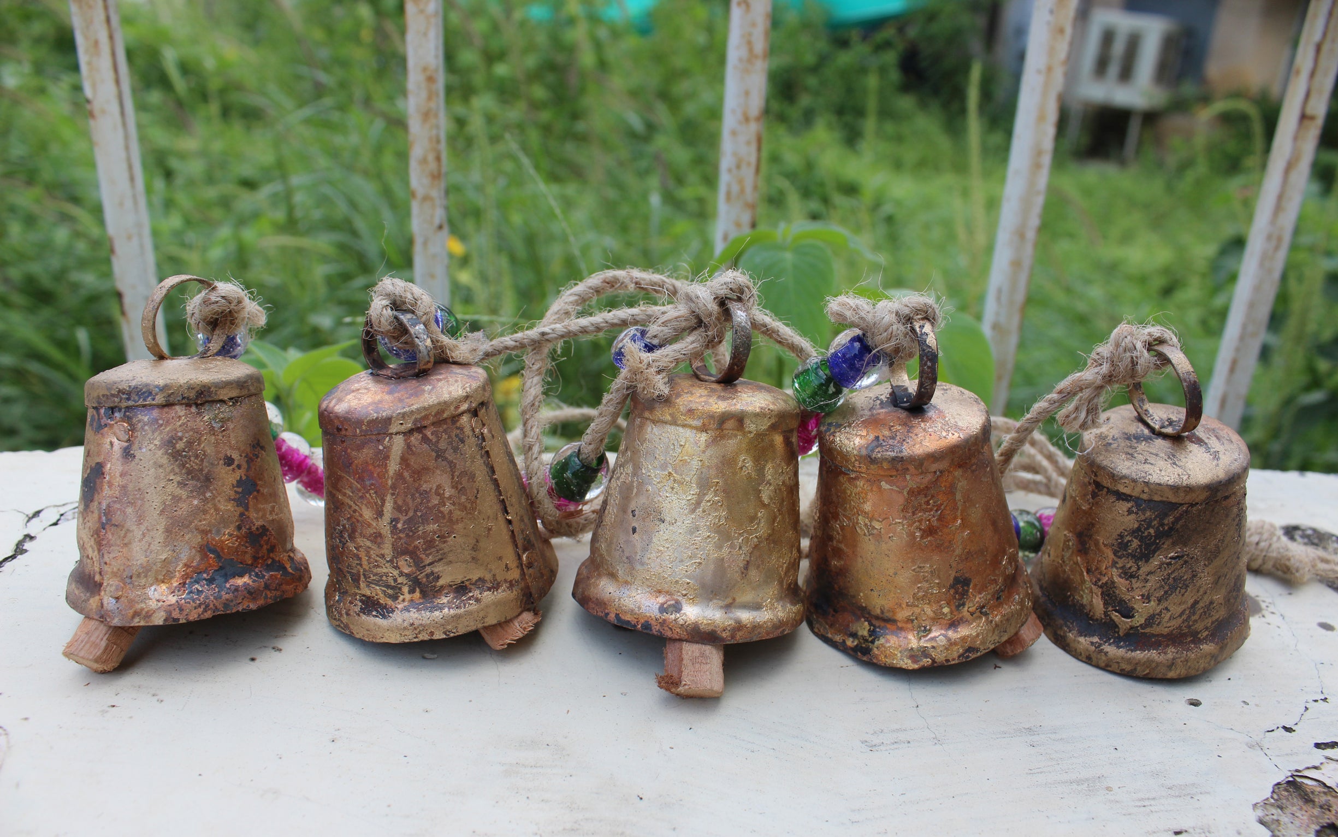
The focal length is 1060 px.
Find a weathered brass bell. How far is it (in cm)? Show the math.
Pixel: (176, 499)
Endpoints: (114, 667), (202, 281)
Apparent size = sqrt((202 - 114)^2 + (667 - 281)^2) = 396 px
Real size: about 10.6 cm
Depth = focal length * real size / apparent size = 1060 * 10.6 / 396 = 28.4 cm
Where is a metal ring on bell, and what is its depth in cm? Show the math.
Pixel: (1188, 395)
Endpoints: (1167, 435), (1176, 348)
Apparent size = sqrt((1176 - 1167)^2 + (435 - 348)^2) = 87 px
Real size: about 2.3 cm
Depth = focal length * real size / apparent size = 1060 * 2.3 / 87 = 28.0 cm
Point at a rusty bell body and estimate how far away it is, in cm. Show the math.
Pixel: (913, 532)
Endpoints: (889, 387), (926, 663)
Apparent size = sqrt((926 - 889)^2 + (663 - 387)^2) = 278 px
Real size: about 7.6 cm
Depth = focal length * real size / apparent size = 1060 * 7.6 / 278 = 29.0 cm
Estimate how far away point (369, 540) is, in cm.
28.9
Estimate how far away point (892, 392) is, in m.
0.29
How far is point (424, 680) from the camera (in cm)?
29.3
